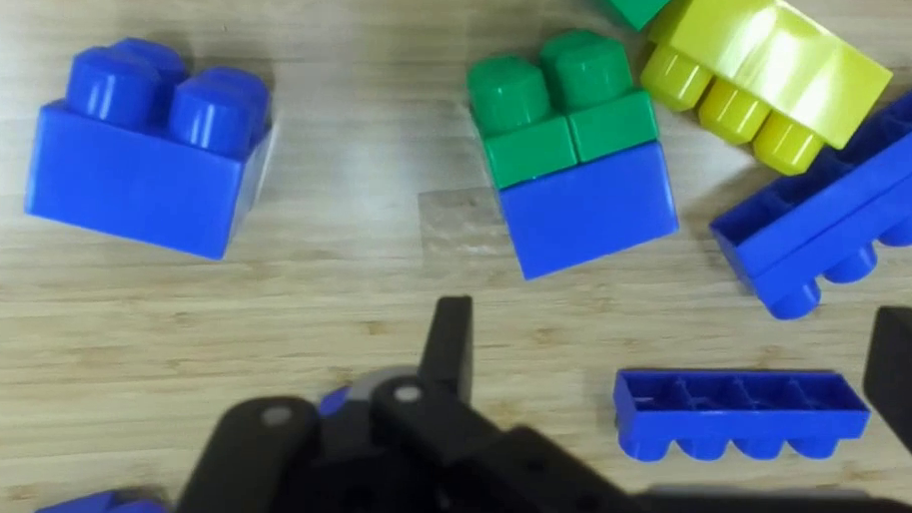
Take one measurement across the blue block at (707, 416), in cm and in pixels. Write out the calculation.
Physical span ≈ 12.9 cm
Endpoints: (616, 416), (868, 416)
Apparent span = 868 - 616 = 252 px
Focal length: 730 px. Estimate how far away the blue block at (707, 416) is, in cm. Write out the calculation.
Distance = focal length × physical span / apparent span = 730 × 12.9 / 252 = 37.4 cm
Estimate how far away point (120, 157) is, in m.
0.247
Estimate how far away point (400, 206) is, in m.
0.327
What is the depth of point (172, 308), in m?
0.325
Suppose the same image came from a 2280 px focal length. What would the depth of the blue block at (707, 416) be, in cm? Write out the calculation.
Distance = focal length × physical span / apparent span = 2280 × 12.9 / 252 = 116.7 cm
